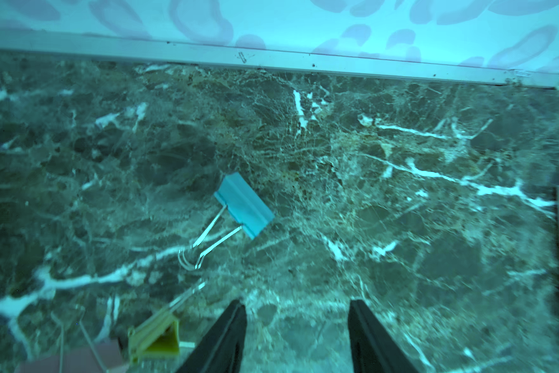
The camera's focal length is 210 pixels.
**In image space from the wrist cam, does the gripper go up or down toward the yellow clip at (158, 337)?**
down

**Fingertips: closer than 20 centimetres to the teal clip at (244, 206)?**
yep

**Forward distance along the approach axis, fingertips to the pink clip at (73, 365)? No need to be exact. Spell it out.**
one centimetre

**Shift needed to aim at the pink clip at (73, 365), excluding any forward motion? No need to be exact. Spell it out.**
fourteen centimetres to the left, then six centimetres down

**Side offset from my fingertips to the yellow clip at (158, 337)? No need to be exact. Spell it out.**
eight centimetres to the left

